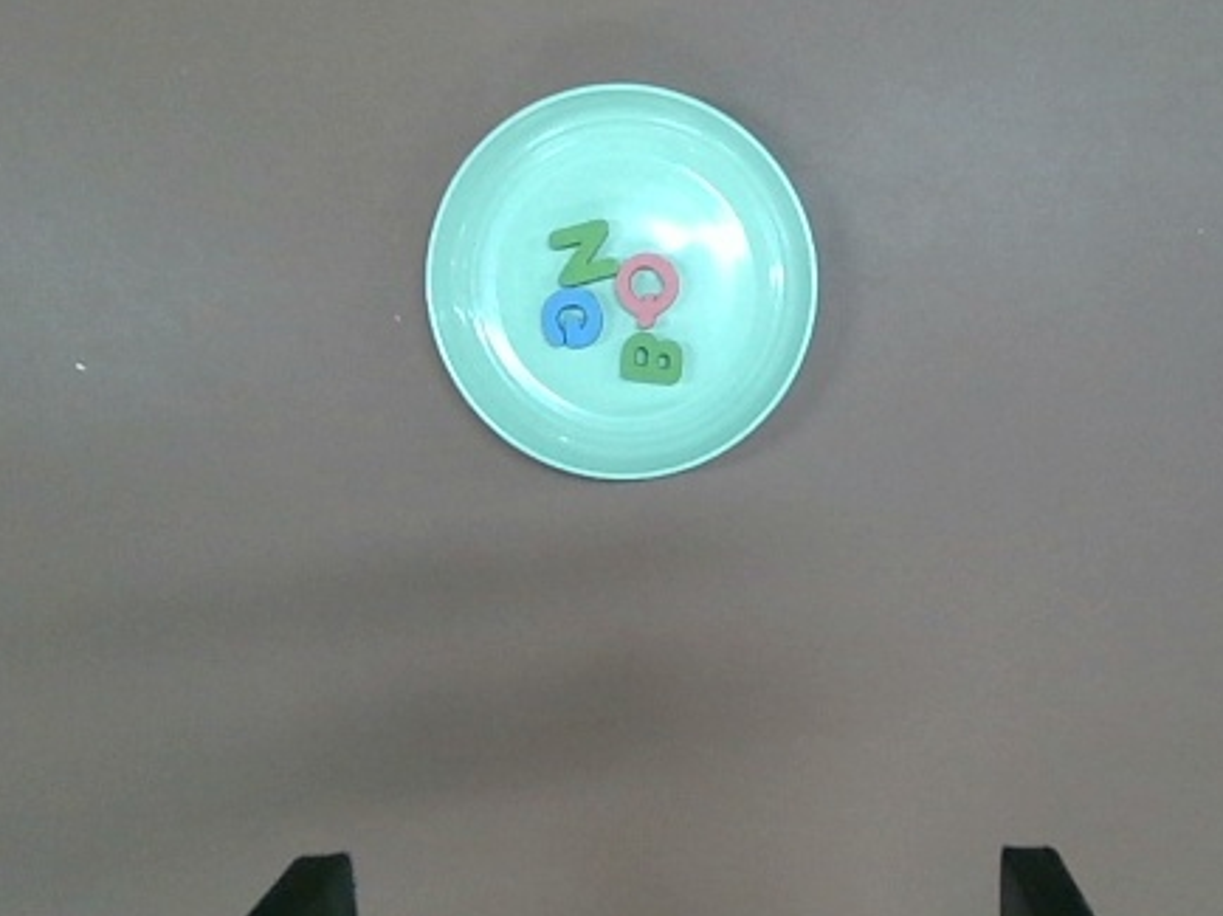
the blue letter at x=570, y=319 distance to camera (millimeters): 574
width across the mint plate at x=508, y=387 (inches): 8
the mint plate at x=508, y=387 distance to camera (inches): 23
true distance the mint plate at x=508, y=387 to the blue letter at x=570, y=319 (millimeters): 48
